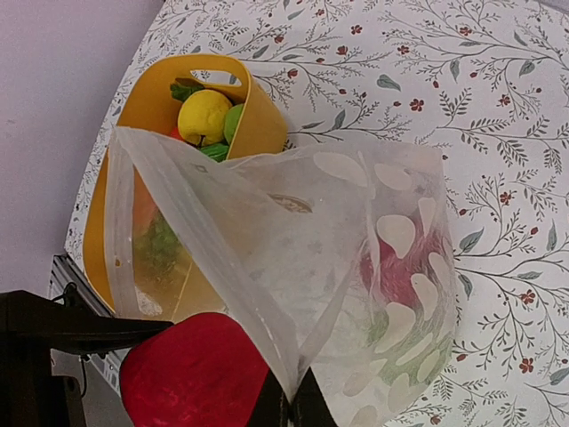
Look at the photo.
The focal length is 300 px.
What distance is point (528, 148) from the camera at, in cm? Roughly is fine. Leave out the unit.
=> 25
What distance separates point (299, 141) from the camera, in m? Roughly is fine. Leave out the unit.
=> 0.37
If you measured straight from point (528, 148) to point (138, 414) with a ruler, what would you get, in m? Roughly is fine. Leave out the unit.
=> 0.39
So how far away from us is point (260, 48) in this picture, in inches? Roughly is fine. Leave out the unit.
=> 16
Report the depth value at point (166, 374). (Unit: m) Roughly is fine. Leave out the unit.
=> 0.10
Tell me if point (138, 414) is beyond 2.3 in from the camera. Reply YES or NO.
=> YES
